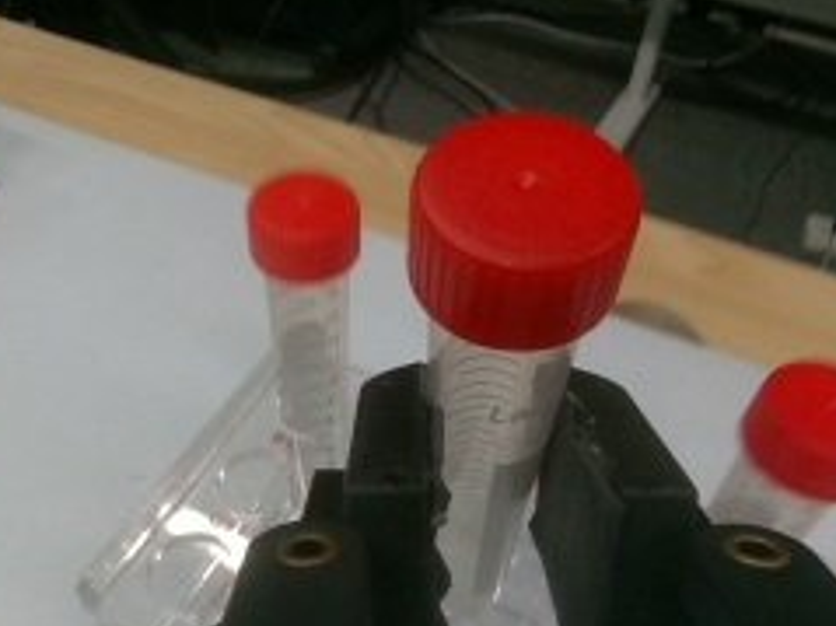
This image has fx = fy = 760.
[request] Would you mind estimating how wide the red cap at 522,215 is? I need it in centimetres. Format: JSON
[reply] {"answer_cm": 1.6}
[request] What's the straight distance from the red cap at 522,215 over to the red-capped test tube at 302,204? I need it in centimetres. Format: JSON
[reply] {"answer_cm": 9.0}
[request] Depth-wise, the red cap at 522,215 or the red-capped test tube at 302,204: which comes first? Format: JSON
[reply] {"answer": "red cap"}
